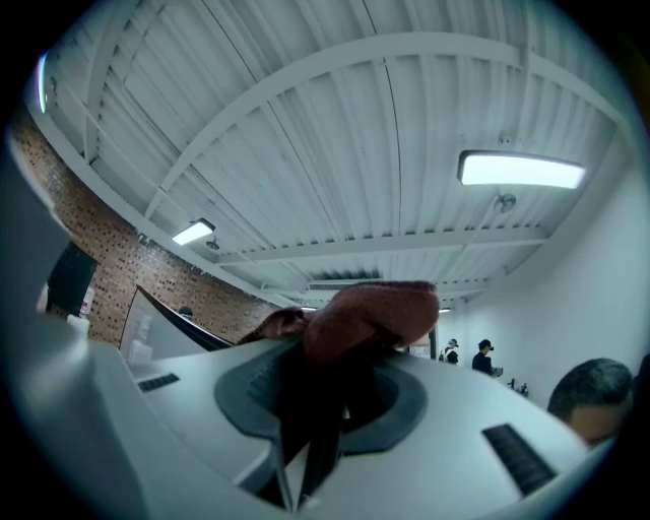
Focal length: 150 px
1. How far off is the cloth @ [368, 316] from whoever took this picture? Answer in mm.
76 millimeters.
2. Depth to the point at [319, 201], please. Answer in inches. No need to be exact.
59 inches.
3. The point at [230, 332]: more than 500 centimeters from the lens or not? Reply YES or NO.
NO.
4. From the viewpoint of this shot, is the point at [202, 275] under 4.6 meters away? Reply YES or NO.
YES.
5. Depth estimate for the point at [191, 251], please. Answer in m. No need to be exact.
2.54 meters.
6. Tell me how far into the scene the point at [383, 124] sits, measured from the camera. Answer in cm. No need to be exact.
79 centimeters.
